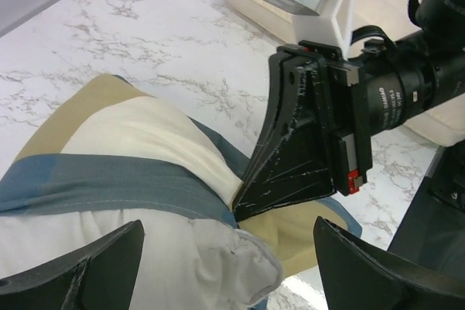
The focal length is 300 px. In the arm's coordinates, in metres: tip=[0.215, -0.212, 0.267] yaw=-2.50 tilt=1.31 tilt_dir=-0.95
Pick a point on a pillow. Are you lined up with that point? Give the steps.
Pillow: at (191, 283)
Spot straight below the gripper: (224, 239)
Offset right in the picture ≈ -0.019 m
Offset up in the picture ≈ -0.023 m
Picture right, in the arm's axes = (cos(yaw), sin(yaw)) = (cos(-2.50), sin(-2.50)) = (-0.801, -0.598)
Picture up, in the arm's axes = (-sin(yaw), cos(yaw)) = (0.598, -0.801)
Move = offset right × picture right + offset up × picture up = -0.019 × (-0.801, -0.598) + (-0.023) × (0.598, -0.801) = (0.001, 0.030) m
Target = tip + move = (0.215, -0.212) + (0.001, 0.030) = (0.216, -0.182) m
Length of the move = √(0.001² + 0.030²) = 0.030 m
Lined up (within 0.02 m)? 0.030 ≥ 0.02, so no
